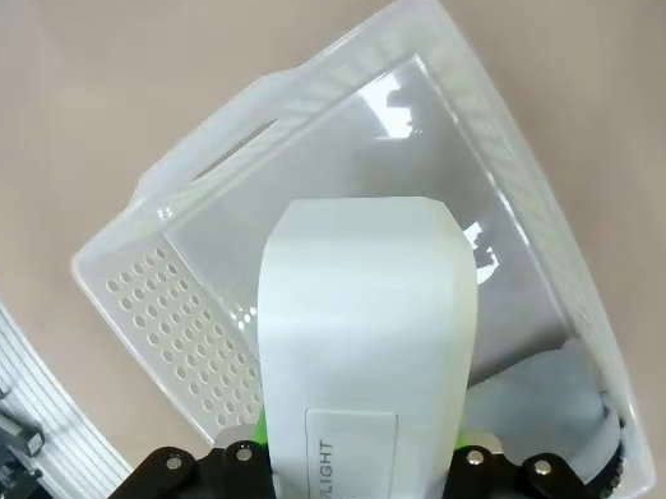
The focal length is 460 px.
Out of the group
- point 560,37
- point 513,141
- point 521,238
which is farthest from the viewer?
point 521,238

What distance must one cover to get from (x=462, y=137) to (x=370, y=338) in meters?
0.178

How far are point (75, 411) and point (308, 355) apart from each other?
64.2 cm

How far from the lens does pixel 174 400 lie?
0.768 feet

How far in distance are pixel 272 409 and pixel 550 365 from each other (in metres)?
0.198

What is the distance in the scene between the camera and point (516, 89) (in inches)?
8.80

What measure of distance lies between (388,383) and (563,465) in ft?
0.167

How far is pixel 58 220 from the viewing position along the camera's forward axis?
301 mm

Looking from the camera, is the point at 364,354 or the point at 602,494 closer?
the point at 364,354

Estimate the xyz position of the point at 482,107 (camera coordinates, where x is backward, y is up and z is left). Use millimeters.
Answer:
(-168, 55, -58)

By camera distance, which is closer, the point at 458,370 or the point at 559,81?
the point at 458,370

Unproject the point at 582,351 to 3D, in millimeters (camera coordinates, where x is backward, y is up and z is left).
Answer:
(-232, -57, -142)

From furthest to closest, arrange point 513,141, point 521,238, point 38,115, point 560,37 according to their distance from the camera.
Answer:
point 38,115
point 521,238
point 560,37
point 513,141

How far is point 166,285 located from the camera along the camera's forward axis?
0.267m

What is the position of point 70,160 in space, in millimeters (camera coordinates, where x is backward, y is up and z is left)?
(-283, 63, 182)

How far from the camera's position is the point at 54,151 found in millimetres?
283

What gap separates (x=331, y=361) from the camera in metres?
0.092

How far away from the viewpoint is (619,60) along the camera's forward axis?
20.6cm

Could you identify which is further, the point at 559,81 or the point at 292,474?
the point at 559,81

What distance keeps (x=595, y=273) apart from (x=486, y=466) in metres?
0.194

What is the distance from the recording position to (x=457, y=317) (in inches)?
3.52

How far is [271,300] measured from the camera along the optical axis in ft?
0.300
